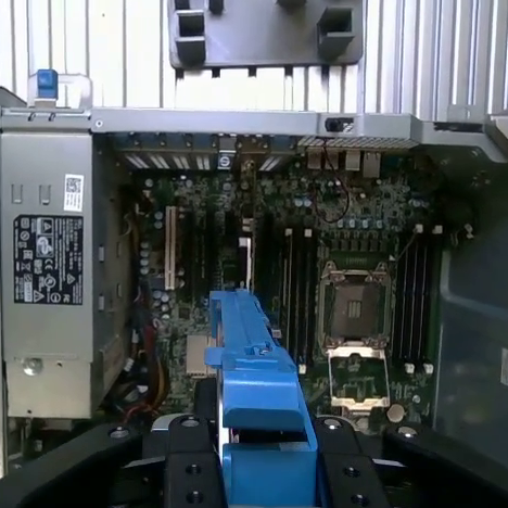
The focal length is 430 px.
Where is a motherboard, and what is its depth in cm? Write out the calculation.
Position in the image: (333, 233)
Edge pixels: (139, 277), (436, 295)
Apparent size = √((436 − 139)² + (295 − 277)²) = 298 px
Real size ≈ 32.0 cm
Distance = focal length × real size / apparent size = 430 × 32.0 / 298 = 46.2 cm
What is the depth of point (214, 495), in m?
0.084
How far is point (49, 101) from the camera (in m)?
0.302
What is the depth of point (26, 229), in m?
0.309
